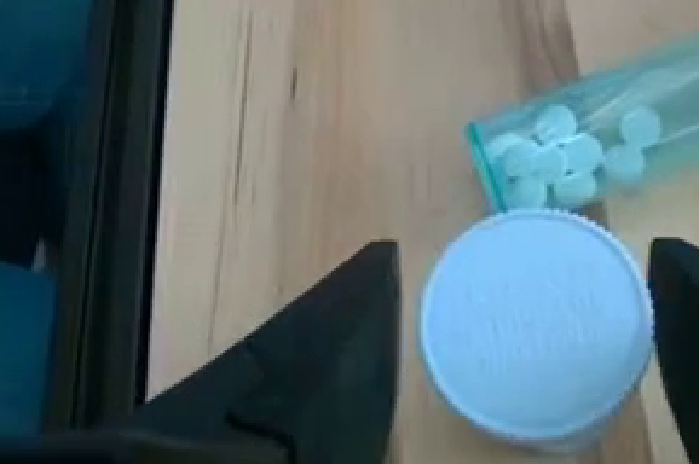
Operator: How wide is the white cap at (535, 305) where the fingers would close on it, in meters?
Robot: Maybe 0.026 meters.
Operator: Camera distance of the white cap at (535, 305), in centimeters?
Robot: The camera is 8.9 centimeters from the white cap at (535, 305).
